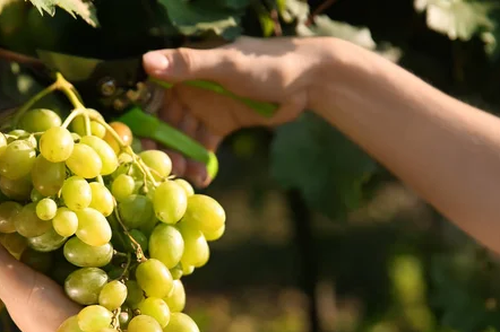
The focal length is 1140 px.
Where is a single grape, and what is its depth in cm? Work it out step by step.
Position in the image: (87, 253)
Opposite edges: (62, 250), (111, 258)
Apparent size = sqrt((111 - 62)**2 + (258 - 250)**2) = 50 px
Physical size ~ 2.8 cm
Distance = focal length * physical size / apparent size = 1140 * 2.8 / 50 = 63.8 cm
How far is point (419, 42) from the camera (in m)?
1.04
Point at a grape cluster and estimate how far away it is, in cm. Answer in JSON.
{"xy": [89, 251], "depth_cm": 65.2}
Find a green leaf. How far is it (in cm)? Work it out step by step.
Position in the image: (320, 165)
Opposite edges: (276, 129), (361, 200)
Apparent size = sqrt((361 - 276)**2 + (200 - 129)**2) = 111 px
Physical size ~ 9.5 cm
Distance = focal length * physical size / apparent size = 1140 * 9.5 / 111 = 97.6 cm
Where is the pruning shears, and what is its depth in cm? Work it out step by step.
Position in the image: (137, 98)
Opposite edges: (37, 51), (268, 116)
Apparent size = sqrt((268 - 37)**2 + (116 - 51)**2) = 240 px
Physical size ~ 16.4 cm
Distance = focal length * physical size / apparent size = 1140 * 16.4 / 240 = 77.9 cm
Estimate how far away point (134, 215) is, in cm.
68.0
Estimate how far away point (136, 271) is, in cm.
67.0
